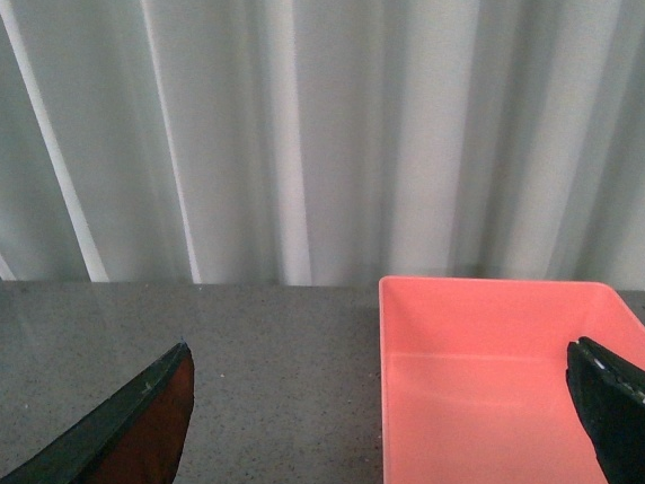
From the bin located at (504, 403) to pixel (515, 24) it is 42 centimetres.
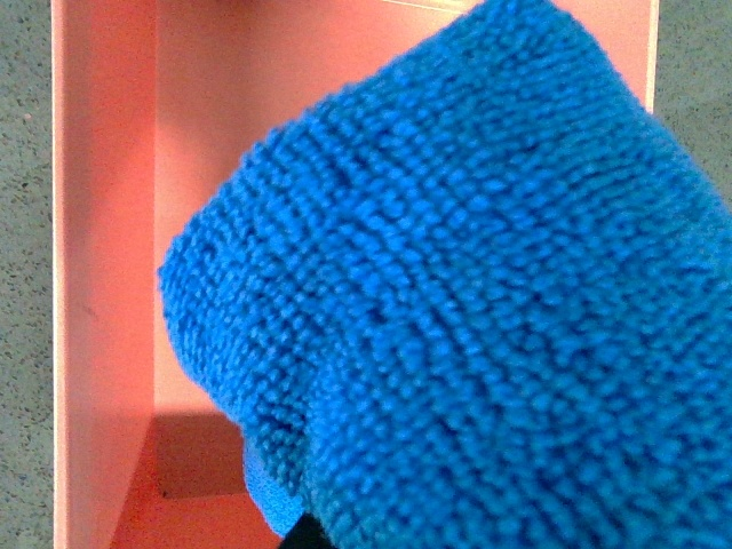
From the open salmon-pink bin located at (104, 286) to pixel (347, 460) it is 17 centimetres.
